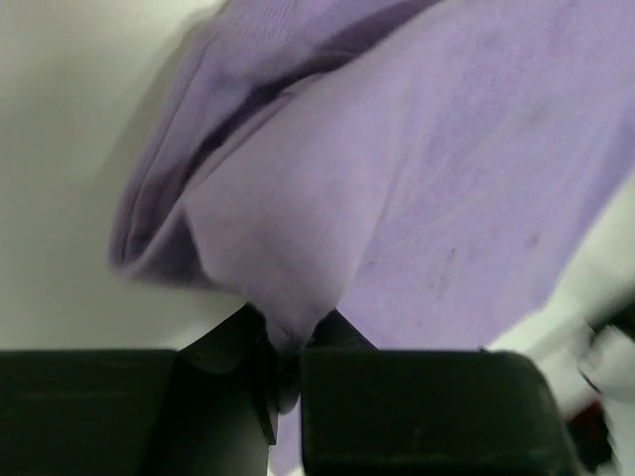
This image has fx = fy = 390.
Operator: How much distance separates the camera from the surface at (101, 94)?
Robot: 9.6 cm.
Operator: Depth-wise, how much farther is the surface at (581, 418) than the surface at (461, 281)?
Robot: 43.3 cm.
Operator: How far away from the viewer does the surface at (431, 23) sit?
Robot: 12.6 cm.
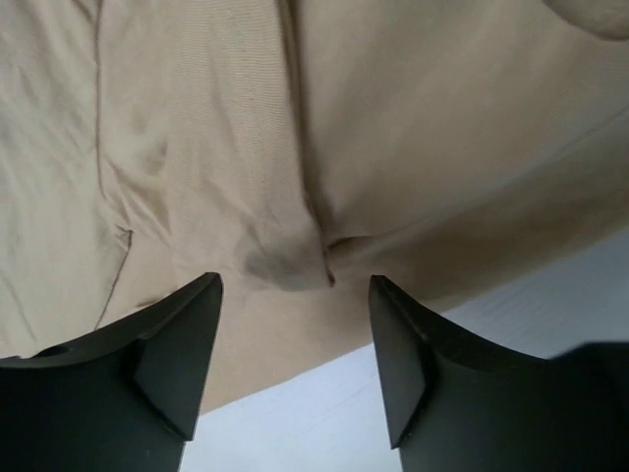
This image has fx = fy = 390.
Operator: How much distance separates the camera from the surface at (266, 383)?
Robot: 25.1 cm.
Operator: Depth-wise, how much farther is the surface at (270, 383) than the surface at (211, 135)?
Robot: 9.4 cm.
Operator: How far away from the viewer does the surface at (28, 102) sit?
Robot: 20.6 cm.
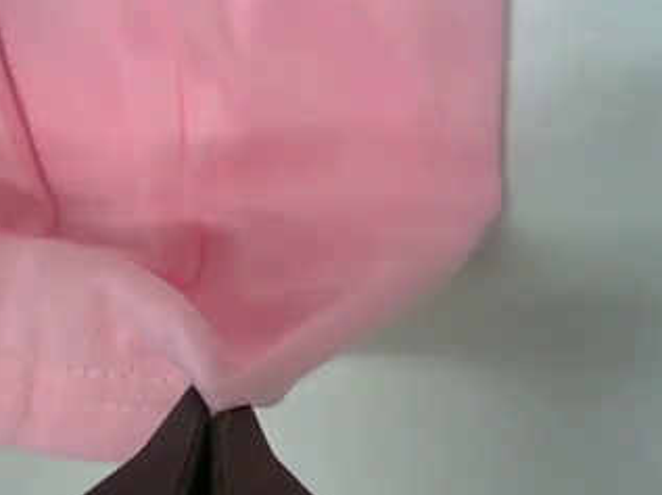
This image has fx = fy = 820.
Operator: How much distance separates the camera from the surface at (74, 324)?
Robot: 19.6 cm.
Operator: How far away from the viewer does the surface at (642, 249) sit?
Robot: 22.0 cm.
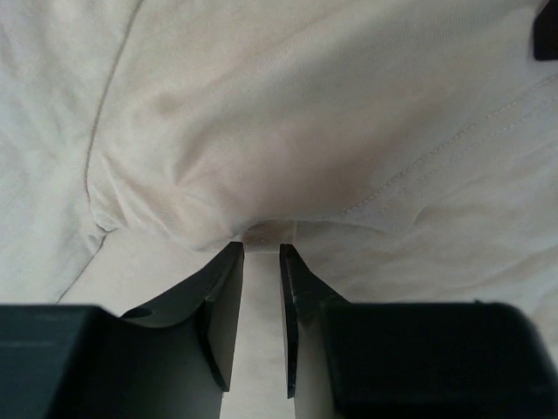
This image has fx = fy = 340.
Operator: How much distance separates the camera from the surface at (120, 130)?
Robot: 14.2 cm.
Operator: How far away from the viewer does the surface at (132, 261) sit?
Robot: 18.2 cm.
